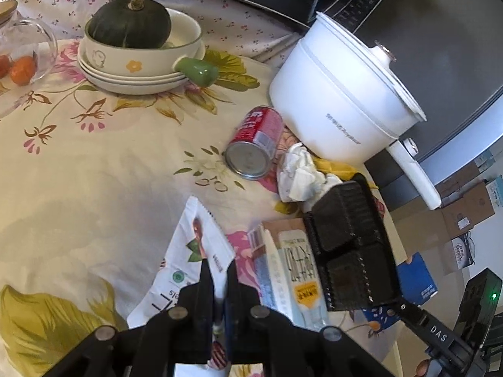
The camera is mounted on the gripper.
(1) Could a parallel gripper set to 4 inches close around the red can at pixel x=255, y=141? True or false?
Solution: True.
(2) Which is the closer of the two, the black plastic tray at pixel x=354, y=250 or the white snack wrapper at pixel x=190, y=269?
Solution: The white snack wrapper.
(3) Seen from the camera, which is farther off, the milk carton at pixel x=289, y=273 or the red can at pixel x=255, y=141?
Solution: The red can.
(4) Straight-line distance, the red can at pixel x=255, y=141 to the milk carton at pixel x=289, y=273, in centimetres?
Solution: 12.8 centimetres.
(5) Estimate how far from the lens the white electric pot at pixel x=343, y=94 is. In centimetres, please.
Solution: 23.3 centimetres.
